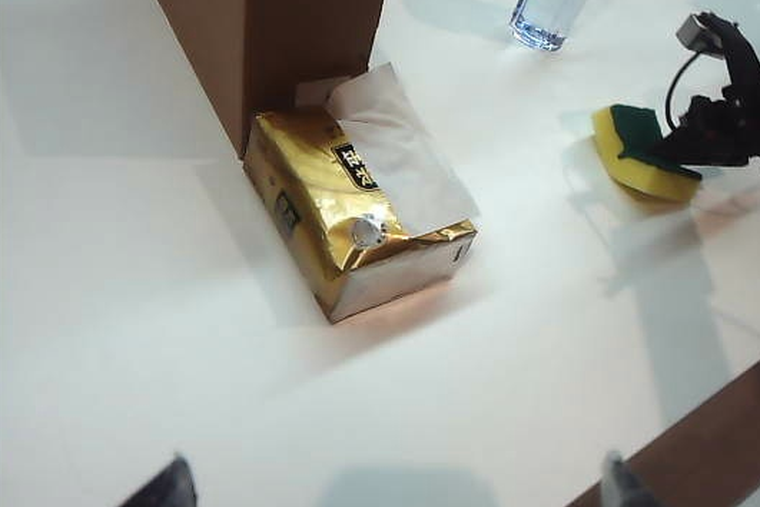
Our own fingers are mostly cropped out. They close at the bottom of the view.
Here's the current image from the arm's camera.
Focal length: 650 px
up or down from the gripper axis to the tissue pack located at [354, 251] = down
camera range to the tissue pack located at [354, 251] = 15.0 inches
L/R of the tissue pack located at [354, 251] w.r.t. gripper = left
